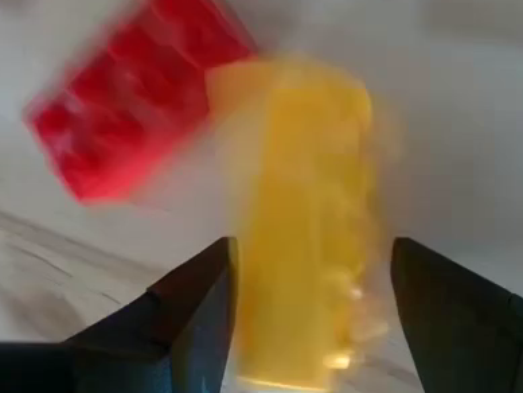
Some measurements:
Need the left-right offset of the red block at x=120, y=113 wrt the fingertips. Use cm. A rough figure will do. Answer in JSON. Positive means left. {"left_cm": 5}
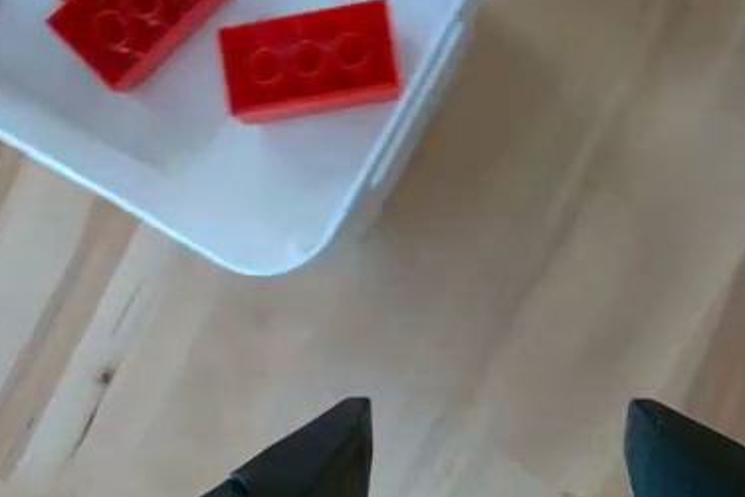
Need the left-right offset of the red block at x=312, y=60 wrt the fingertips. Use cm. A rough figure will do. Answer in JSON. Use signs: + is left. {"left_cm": 6}
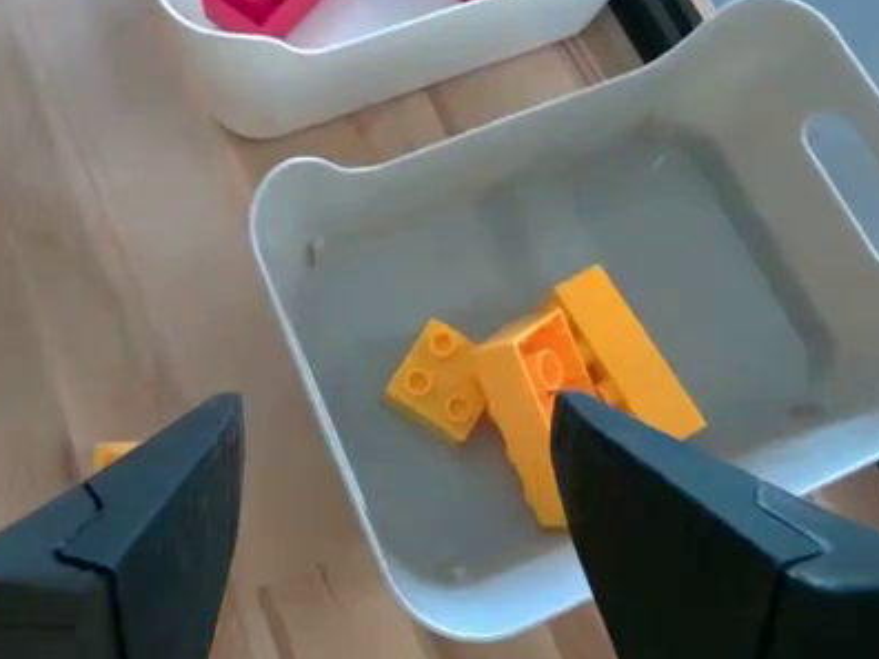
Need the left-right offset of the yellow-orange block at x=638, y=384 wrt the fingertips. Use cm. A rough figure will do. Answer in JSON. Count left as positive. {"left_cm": -9}
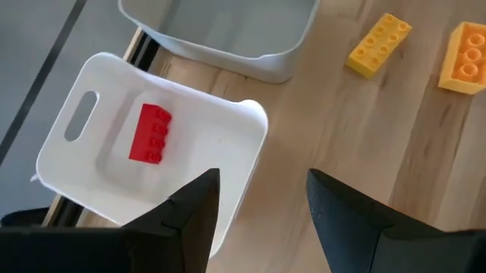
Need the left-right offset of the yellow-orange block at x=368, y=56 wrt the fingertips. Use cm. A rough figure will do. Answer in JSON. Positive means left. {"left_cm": -12}
